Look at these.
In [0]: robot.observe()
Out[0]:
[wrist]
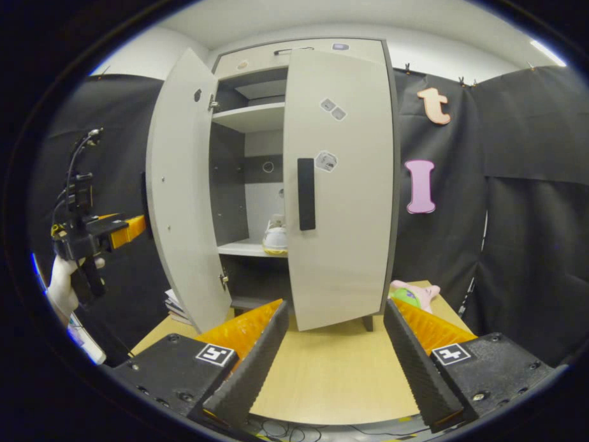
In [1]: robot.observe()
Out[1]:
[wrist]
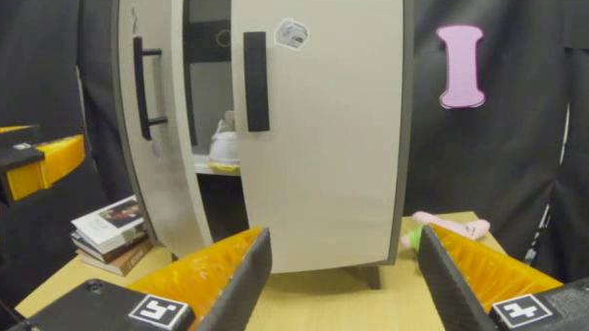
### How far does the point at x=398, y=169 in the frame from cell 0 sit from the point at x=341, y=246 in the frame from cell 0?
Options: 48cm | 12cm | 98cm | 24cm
24cm

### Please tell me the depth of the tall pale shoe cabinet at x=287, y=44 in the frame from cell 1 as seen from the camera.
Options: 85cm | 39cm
39cm

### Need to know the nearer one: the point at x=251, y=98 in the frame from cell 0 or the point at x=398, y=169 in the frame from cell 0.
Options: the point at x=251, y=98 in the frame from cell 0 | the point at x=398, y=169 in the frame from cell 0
the point at x=398, y=169 in the frame from cell 0

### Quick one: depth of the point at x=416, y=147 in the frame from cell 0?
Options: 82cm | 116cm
82cm

